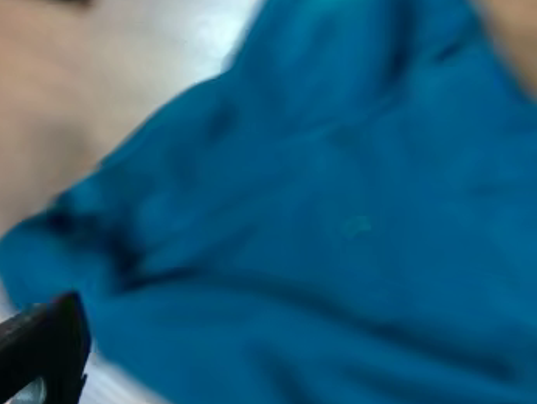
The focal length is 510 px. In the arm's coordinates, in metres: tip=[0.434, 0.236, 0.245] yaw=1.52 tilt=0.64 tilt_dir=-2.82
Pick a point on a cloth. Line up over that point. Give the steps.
Cloth: pixel (332, 246)
Spot straight below the gripper: (438, 245)
Gap right in the image ≈ -0.074 m
Gap up in the image ≈ -0.002 m
Image right, in the arm's axes = (cos(yaw), sin(yaw)) = (cos(1.52), sin(1.52)) = (0.051, 0.999)
Image up, in the arm's axes = (-sin(yaw), cos(yaw)) = (-0.999, 0.051)
Move = gap right × image right + gap up × image up = -0.074 × (0.051, 0.999) + (-0.002) × (-0.999, 0.051) = (-0.002, -0.074) m
Target = tip + move = (0.434, 0.236) + (-0.002, -0.074) = (0.432, 0.162) m
Length of the move = √((-0.002)² + (-0.074)²) = 0.074 m
Lined up before moving (within 0.02 m)? 0.074 ≥ 0.02, so no
